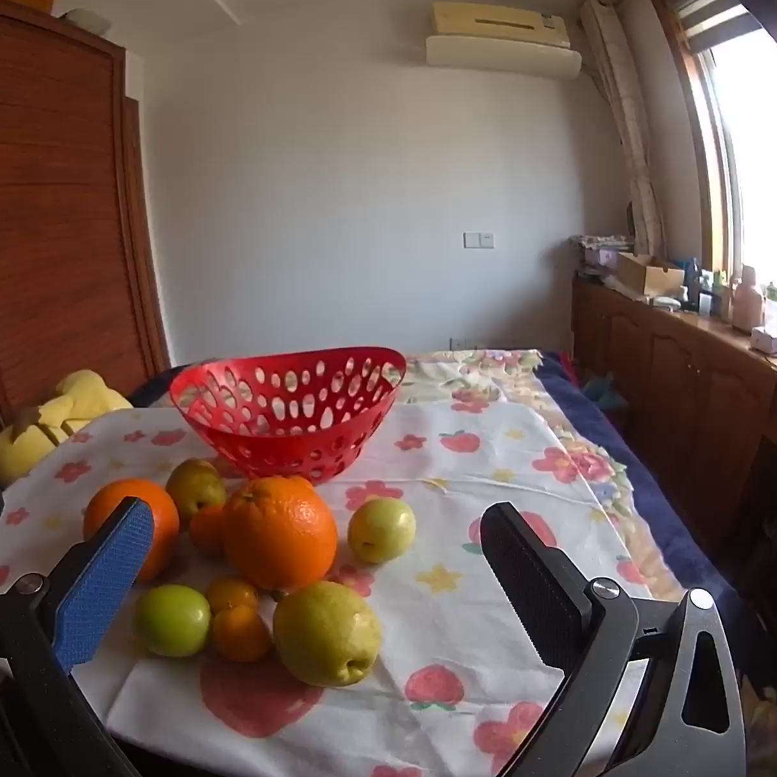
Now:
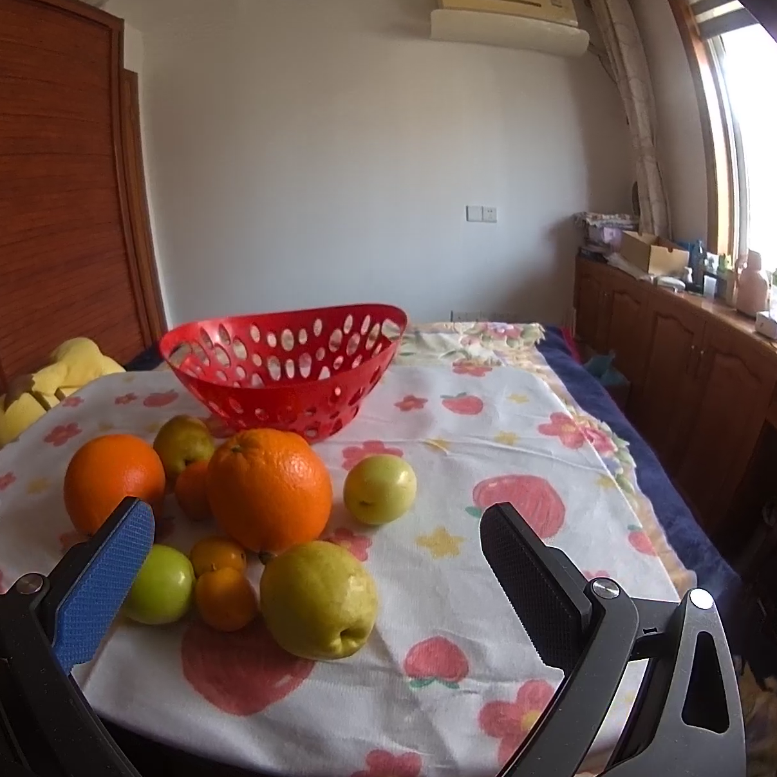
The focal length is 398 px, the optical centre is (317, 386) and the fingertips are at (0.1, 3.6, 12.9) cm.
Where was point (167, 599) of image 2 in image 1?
[187, 635]
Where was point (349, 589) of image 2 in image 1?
[355, 625]
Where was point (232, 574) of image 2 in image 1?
[246, 611]
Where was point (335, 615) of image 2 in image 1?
[342, 648]
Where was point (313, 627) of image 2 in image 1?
[322, 658]
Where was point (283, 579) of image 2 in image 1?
[294, 615]
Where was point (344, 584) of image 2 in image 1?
[350, 620]
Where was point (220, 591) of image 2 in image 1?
[236, 626]
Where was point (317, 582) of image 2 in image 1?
[325, 619]
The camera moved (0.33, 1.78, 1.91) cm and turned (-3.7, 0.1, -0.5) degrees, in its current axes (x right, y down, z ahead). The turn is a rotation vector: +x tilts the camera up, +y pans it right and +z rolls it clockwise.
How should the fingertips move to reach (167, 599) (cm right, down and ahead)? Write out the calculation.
Match in image 1: (187, 635)
Lens distortion: too large to triangulate
Depth ≈ 18.0 cm
Right of the camera ≈ -8.0 cm
Down from the camera ≈ 11.4 cm
From the fingertips = (right, down, depth) − fingertips = (-8.0, 11.4, 18.0) − (0.1, 3.6, 12.9) = (-8.1, 7.8, 5.1) cm
Between the fingers? no
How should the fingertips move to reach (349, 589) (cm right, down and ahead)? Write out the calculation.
Match in image 1: (355, 625)
Lens distortion: too large to triangulate
Depth ≈ 16.0 cm
Right of the camera ≈ 1.5 cm
Down from the camera ≈ 9.0 cm
From the fingertips = (right, down, depth) − fingertips = (1.5, 9.0, 16.0) − (0.1, 3.6, 12.9) = (1.4, 5.4, 3.1) cm
Between the fingers? no
